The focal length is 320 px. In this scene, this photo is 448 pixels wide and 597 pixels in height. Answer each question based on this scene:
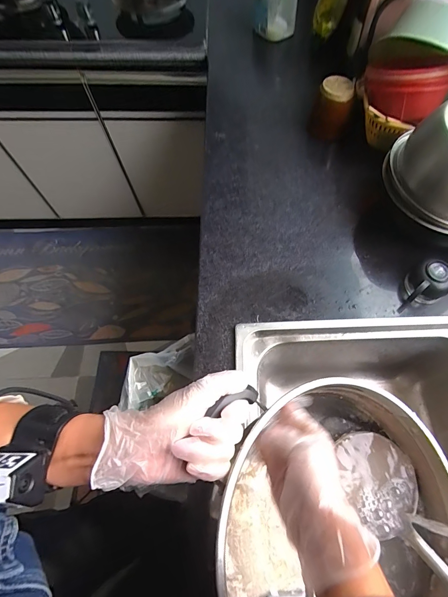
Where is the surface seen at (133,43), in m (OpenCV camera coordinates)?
(-0.221, -0.655, 0.928)

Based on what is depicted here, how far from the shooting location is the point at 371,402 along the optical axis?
35.5 centimetres

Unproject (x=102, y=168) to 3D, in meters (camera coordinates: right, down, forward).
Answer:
(-0.458, -0.499, 1.380)

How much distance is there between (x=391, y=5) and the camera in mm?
612

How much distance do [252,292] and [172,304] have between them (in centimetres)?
95.3

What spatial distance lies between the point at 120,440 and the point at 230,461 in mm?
91

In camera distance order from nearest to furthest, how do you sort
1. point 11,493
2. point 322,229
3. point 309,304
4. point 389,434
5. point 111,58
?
1. point 11,493
2. point 389,434
3. point 309,304
4. point 322,229
5. point 111,58

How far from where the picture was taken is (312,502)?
0.214 m

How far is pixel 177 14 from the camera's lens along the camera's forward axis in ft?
3.230

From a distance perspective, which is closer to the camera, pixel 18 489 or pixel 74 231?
pixel 18 489

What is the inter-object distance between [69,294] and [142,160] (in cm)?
66.6

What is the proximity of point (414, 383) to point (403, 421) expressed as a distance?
33.8cm

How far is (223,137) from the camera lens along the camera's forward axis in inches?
30.21

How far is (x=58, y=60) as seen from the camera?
0.979 m

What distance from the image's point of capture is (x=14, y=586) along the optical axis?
0.200 meters

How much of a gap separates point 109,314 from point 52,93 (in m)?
0.782

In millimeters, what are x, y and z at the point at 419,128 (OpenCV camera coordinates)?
(333, -283, 515)

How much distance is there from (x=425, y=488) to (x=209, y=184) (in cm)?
66.3

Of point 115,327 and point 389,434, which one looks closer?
point 389,434

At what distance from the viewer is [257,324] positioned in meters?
0.531

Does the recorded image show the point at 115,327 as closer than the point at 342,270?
No

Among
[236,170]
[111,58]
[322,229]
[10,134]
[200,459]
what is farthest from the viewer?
[10,134]

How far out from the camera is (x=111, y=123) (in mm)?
1179
